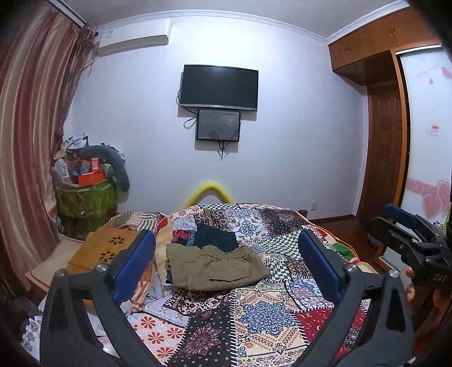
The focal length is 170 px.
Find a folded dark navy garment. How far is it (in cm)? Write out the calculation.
Pixel: (215, 238)
Edge pixels: (194, 234), (238, 243)
Size in the image = sqrt((238 - 194)**2 + (243 - 234)**2) = 45 px
True size ~ 19.2 cm
Distance from the camera = focal length * true size / size in the image = 170 * 19.2 / 45 = 72.5 cm
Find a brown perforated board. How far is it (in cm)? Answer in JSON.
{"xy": [105, 247], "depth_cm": 61.5}
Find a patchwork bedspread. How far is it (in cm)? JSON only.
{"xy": [254, 319], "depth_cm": 28.8}
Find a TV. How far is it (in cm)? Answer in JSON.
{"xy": [218, 87], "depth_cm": 144.5}
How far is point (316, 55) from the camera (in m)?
1.52
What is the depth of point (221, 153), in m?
1.66
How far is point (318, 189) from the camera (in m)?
1.93
